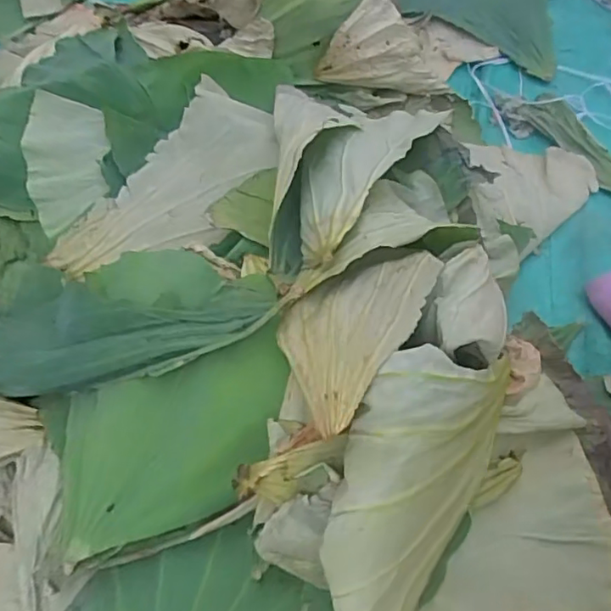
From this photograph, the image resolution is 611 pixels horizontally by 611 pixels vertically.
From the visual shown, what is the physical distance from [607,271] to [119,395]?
58.0 centimetres

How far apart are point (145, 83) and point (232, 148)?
15.3 centimetres

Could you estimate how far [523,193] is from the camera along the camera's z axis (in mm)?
736

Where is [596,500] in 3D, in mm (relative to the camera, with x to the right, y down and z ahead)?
(278, 185, 553)

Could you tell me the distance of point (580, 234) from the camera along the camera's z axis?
28.92 inches

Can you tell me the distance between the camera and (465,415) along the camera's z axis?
451 mm

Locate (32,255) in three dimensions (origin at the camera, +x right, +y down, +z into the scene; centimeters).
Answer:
(-31.6, -6.2, 72.8)

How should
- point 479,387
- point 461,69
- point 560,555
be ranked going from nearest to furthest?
point 479,387
point 560,555
point 461,69

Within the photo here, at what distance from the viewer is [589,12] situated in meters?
0.958

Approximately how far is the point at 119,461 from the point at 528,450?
371 millimetres

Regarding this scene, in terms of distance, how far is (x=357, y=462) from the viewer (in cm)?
44.1

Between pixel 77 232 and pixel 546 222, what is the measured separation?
1.938ft

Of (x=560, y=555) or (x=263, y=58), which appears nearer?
(x=560, y=555)

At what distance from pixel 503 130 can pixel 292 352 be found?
545mm

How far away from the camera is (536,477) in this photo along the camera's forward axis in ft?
1.819

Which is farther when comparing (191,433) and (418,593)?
(191,433)

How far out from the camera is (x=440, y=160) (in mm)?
716

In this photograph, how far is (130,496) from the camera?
1.706 ft

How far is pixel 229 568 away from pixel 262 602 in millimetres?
41

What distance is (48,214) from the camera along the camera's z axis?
29.87 inches

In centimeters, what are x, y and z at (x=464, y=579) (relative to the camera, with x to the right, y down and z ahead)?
(13.4, 22.5, 50.0)

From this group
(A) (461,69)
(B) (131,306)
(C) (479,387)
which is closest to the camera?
(C) (479,387)

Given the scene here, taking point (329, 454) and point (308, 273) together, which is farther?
point (308, 273)
